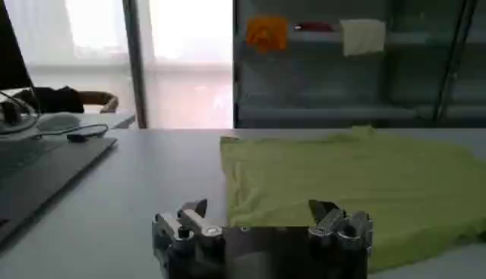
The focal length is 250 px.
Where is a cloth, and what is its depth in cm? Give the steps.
Location: (363, 31)
Edge pixels: (343, 38), (385, 35)
Size in the image = sqrt((385 - 343)^2 + (38 - 35)^2) = 42 px
Physical size ≈ 19.7 cm
Depth = focal length * physical size / size in the image = 250 * 19.7 / 42 = 117.3 cm
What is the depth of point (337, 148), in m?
0.556
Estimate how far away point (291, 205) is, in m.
0.339
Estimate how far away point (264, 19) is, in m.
1.105
